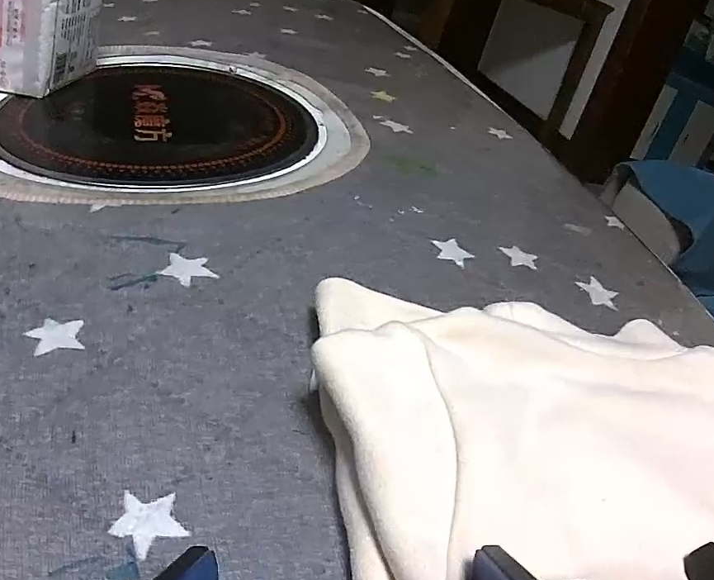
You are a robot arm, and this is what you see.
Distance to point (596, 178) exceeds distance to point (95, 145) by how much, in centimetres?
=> 215.8 centimetres.
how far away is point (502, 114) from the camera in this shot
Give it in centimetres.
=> 59.3 centimetres.
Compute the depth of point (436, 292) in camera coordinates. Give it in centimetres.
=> 29.8 centimetres.
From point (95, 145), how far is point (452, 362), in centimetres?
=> 27.1 centimetres.
